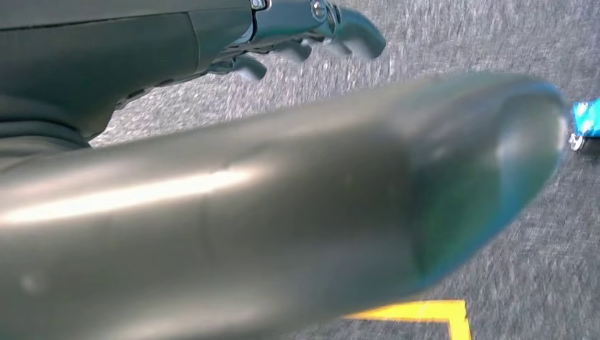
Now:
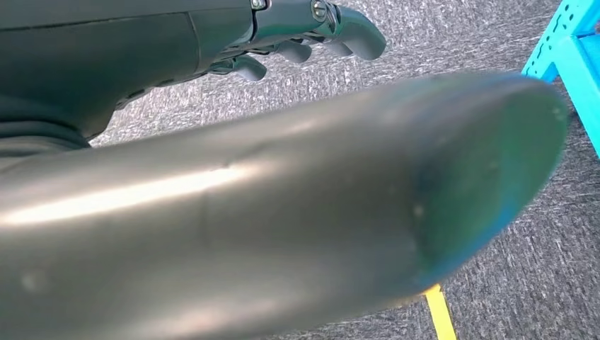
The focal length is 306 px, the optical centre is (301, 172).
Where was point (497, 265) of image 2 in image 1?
[533, 302]
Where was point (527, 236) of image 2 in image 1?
[574, 276]
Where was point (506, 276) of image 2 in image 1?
[543, 315]
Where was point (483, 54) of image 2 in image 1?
[556, 58]
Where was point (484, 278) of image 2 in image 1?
[516, 312]
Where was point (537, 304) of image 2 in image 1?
out of view
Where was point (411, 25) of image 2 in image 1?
[474, 14]
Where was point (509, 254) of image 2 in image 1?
[549, 292]
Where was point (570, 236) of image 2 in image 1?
out of view
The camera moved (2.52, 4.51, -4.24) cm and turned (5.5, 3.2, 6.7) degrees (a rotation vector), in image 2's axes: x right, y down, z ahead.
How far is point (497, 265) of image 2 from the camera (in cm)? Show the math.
In image 1: (533, 302)
Lens distortion: small
Without the rotation = (533, 302) rotated by (-5.5, -3.2, -6.7) degrees = (531, 304)
Disparity in y = 304 - 265 = 39 px
Pixels from centre = 304 - 172 = 132 px
Depth = (focal length * move down - pixels from centre * move ahead) / disparity = (306 * 4.51 - 132 * (-4.24)) / 39 = (1380.06 - (-559.68)) / 39 = 1939.74 / 39 = 49.7 cm
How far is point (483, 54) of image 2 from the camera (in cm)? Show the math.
In image 1: (556, 58)
Lens distortion: small
Without the rotation = (556, 58) rotated by (-5.5, -3.2, -6.7) degrees = (509, 69)
Disparity in x = 509 - 483 = 26 px
Pixels from centre = 509 - 301 = 208 px
Depth = (focal length * move right - pixels from centre * move ahead) / disparity = (306 * 2.52 - 208 * (-4.24)) / 26 = (771.12 - (-881.92)) / 26 = 1653.04 / 26 = 63.6 cm
